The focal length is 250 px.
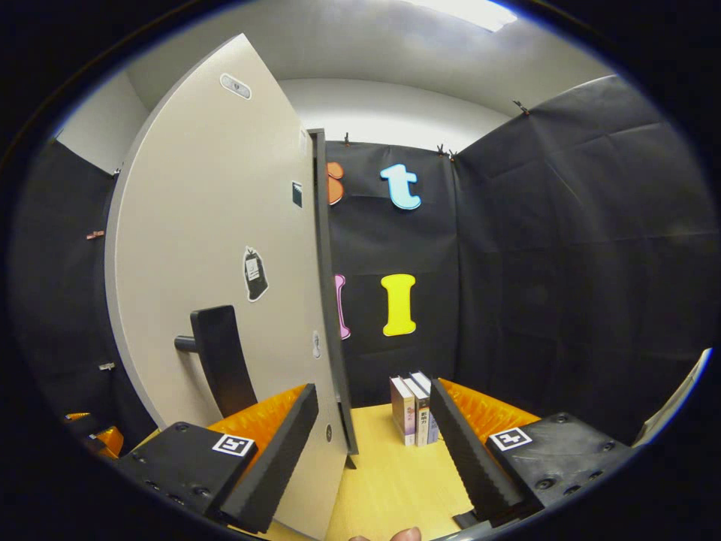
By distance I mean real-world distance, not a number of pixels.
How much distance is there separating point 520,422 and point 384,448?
2.363 ft

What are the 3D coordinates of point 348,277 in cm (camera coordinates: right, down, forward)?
(-5.2, 3.4, 99.7)

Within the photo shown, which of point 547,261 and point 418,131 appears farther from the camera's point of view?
point 418,131

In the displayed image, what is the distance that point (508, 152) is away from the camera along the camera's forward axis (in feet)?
2.388

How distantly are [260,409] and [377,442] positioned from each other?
727 millimetres

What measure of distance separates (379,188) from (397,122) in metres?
0.558

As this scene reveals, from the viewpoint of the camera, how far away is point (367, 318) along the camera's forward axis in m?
1.009

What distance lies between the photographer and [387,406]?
0.827 meters

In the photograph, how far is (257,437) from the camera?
0.237ft

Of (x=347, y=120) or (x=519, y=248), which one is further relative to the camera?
(x=347, y=120)

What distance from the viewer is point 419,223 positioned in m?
1.082

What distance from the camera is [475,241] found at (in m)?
1.005

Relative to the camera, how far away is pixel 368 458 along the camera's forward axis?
49.3cm

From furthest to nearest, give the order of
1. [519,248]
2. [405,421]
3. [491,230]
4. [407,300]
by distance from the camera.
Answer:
[407,300]
[491,230]
[519,248]
[405,421]

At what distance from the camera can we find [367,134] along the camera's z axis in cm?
108.4

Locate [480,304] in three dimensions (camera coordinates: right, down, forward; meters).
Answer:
(0.534, 0.171, 0.968)

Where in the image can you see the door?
(222, 264)

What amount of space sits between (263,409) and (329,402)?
33.0 cm
